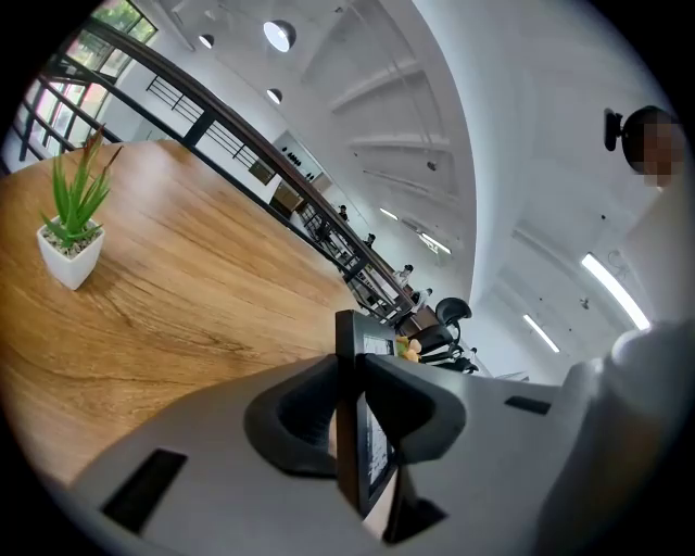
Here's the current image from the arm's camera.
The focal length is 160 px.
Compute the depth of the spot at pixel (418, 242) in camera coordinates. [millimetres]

Estimated at 5406 millimetres.

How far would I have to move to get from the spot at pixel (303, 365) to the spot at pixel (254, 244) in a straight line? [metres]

That's roughly 0.386 metres.

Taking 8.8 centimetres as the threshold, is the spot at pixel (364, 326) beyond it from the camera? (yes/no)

Yes.

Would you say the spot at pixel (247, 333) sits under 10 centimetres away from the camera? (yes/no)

No.

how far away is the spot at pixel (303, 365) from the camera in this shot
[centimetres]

Somewhere near 8.3 centimetres.

